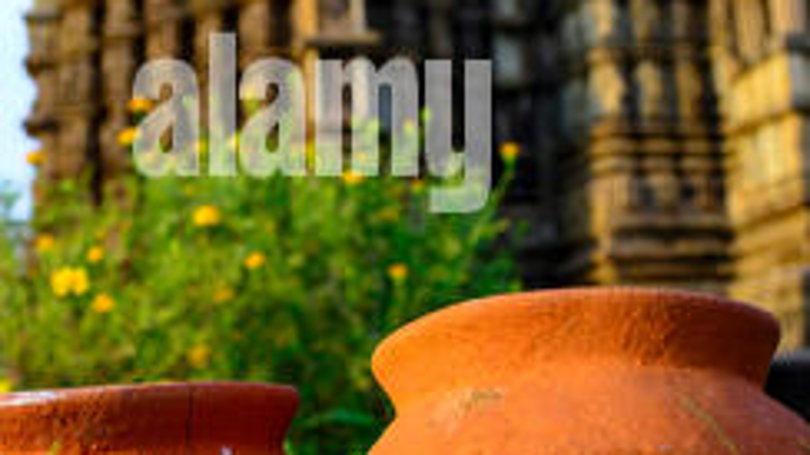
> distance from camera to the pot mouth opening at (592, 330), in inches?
Somewhere near 20.8 inches.
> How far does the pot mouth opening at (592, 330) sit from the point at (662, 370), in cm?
About 2.7 centimetres apart.
